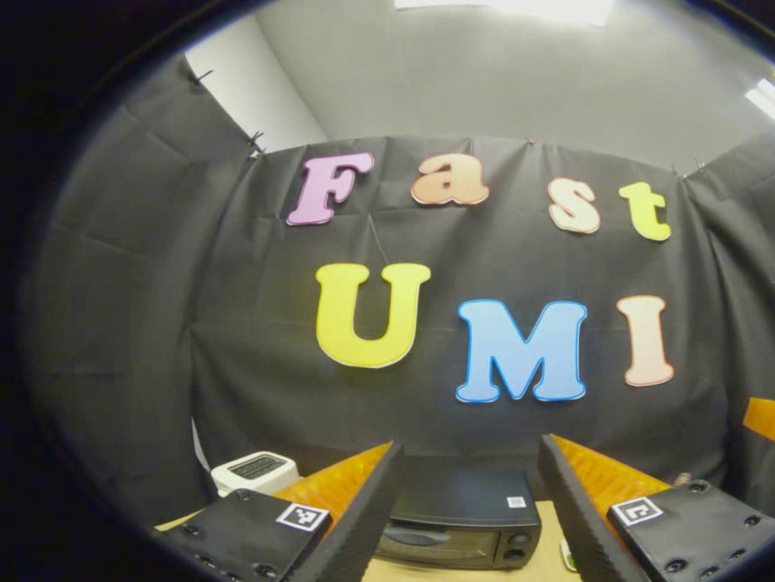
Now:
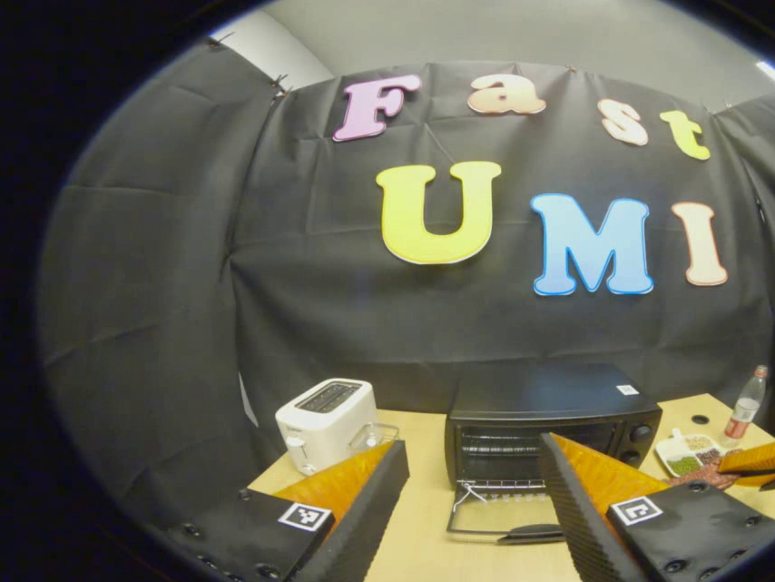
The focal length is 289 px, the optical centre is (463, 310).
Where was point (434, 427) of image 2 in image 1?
hidden
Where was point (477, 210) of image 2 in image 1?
[403, 317]
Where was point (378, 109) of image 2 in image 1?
[330, 192]
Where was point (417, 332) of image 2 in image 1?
[342, 424]
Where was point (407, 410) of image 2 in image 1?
hidden
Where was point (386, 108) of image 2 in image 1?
[336, 192]
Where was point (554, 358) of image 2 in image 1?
[473, 458]
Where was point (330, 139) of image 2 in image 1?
[284, 221]
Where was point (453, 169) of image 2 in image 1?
[385, 271]
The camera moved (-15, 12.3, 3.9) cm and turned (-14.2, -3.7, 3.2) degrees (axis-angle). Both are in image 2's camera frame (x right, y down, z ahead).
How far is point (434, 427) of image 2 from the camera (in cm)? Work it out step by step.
Match in image 1: hidden, so can't triangulate
Depth by eye ≈ 68.9 cm
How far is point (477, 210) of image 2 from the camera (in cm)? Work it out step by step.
Match in image 1: (403, 317)
Lens distortion: too large to triangulate
Depth by eye ≈ 71.4 cm
